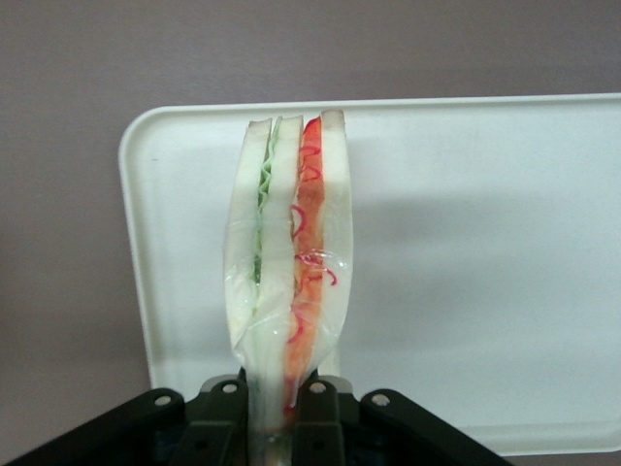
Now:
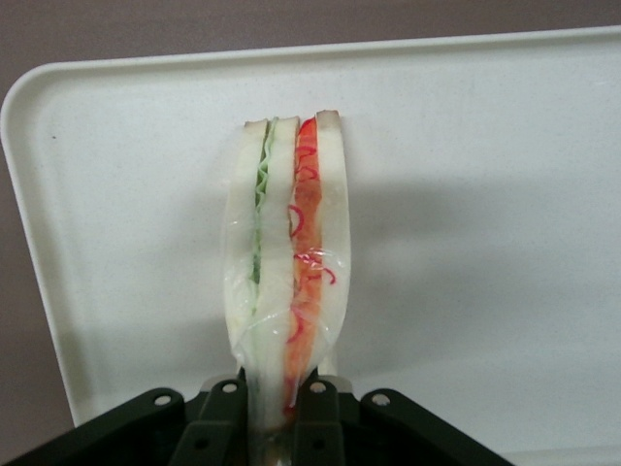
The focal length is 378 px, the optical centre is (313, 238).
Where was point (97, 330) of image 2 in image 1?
[174, 311]
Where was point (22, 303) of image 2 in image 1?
[117, 287]
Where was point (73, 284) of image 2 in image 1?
[158, 274]
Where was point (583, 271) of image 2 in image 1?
[562, 278]
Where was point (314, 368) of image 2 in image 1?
on the gripper
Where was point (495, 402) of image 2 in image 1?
[489, 383]
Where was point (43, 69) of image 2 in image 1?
[155, 111]
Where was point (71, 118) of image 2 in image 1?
[169, 146]
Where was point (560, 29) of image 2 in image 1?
[544, 92]
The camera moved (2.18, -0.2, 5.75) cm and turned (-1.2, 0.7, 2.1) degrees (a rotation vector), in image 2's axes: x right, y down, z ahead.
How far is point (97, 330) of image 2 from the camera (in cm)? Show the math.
Same point in image 1: (174, 311)
Lens distortion: small
Without the rotation = (174, 311) rotated by (1.2, -0.7, -2.1) degrees = (172, 308)
Disparity in x = 172 - 97 = 75 px
Pixels from centre = 172 - 313 = -141 px
Depth = (focal length × move right - pixels from centre × move ahead) / disparity = (378 × 2.18 - (-141) × 5.75) / 75 = (824.04 - (-810.75)) / 75 = 1634.79 / 75 = 21.8 cm
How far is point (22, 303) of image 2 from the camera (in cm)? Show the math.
Same point in image 1: (117, 287)
Lens distortion: small
Without the rotation = (117, 287) rotated by (1.2, -0.7, -2.1) degrees = (113, 287)
Disparity in x = 113 - 22 = 91 px
Pixels from centre = 113 - 313 = -200 px
Depth = (focal length × move right - pixels from centre × move ahead) / disparity = (378 × 2.18 - (-200) × 5.75) / 91 = (824.04 - (-1150)) / 91 = 1974.04 / 91 = 21.7 cm
